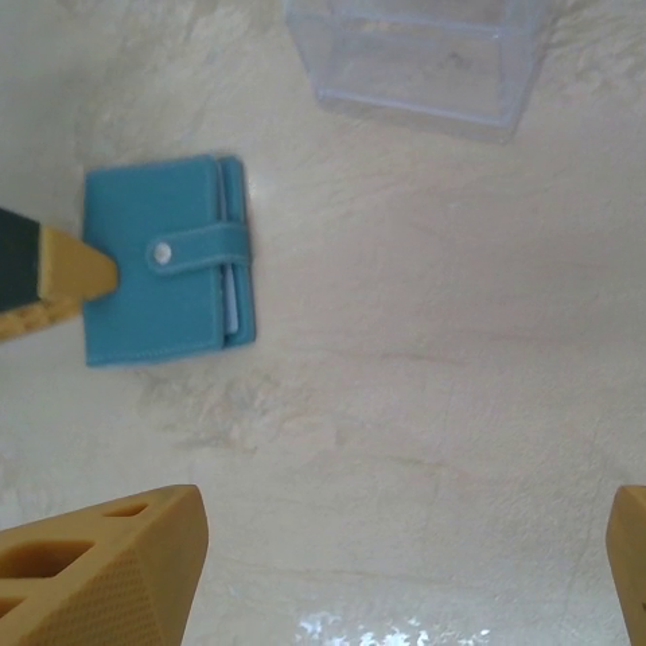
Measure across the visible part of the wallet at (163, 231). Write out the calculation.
True size ≈ 10.4 cm
Opposite edges: (159, 163), (172, 358)
Size in the image = √((172 - 159)² + (358 - 163)²) = 195 px
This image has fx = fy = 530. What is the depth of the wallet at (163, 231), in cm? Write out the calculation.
Distance from the camera = focal length · true size / size in the image = 530 · 10.4 / 195 = 28.3 cm
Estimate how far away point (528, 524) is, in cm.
20.3
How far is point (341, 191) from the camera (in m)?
0.259
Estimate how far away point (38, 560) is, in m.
0.073
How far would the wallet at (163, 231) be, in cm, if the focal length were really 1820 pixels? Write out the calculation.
Distance from the camera = focal length · true size / size in the image = 1820 · 10.4 / 195 = 97.1 cm
